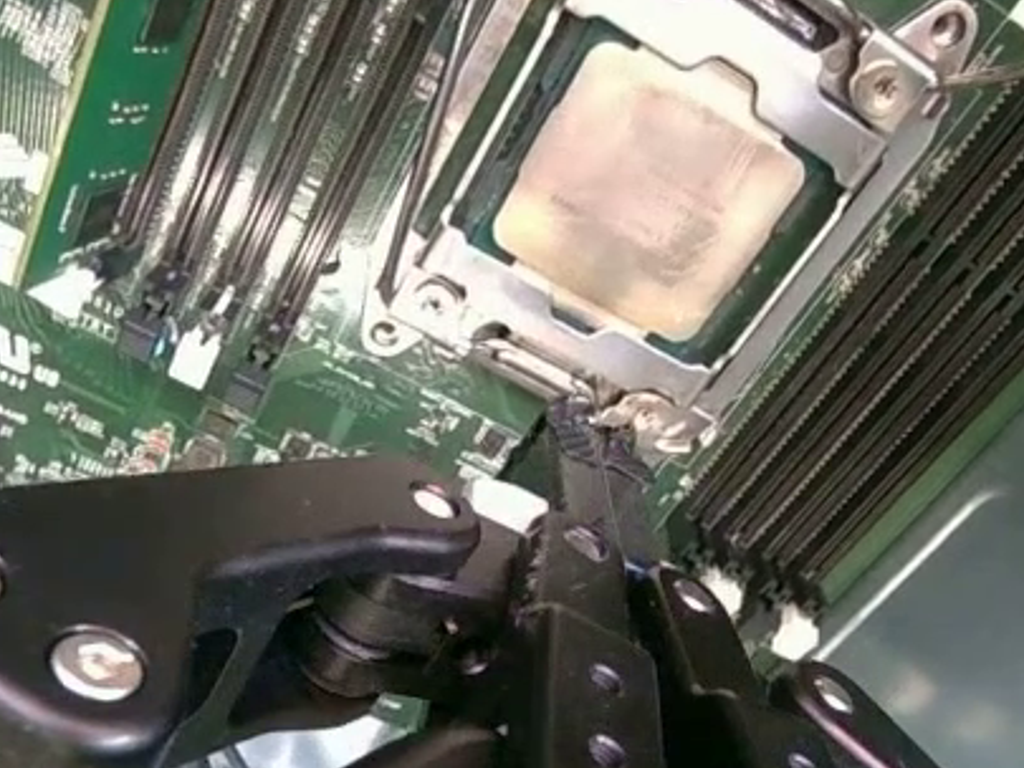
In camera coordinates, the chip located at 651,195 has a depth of 170 millimeters.
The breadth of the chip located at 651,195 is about 43 millimeters.
